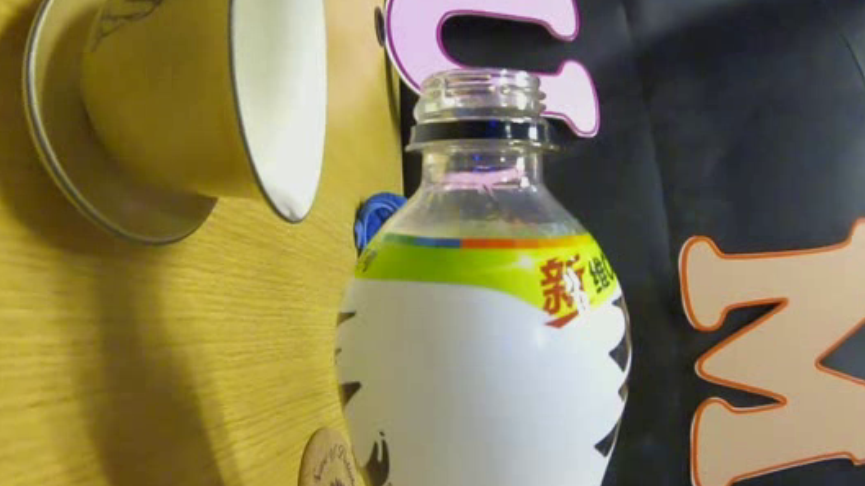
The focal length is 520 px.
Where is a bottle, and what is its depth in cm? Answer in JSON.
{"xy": [481, 351], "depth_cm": 8.3}
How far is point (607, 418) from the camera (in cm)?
9.4
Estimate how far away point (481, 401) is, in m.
0.08
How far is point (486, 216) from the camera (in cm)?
9.1
